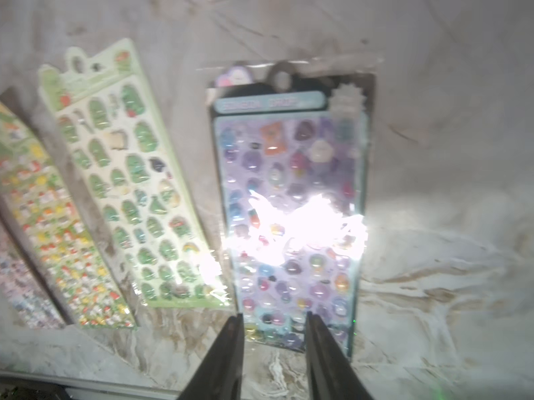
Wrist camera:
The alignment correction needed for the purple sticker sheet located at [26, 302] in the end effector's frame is 31.7 centimeters to the left and 14.9 centimeters down.
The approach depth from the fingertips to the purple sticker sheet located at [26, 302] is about 13.5 centimeters.
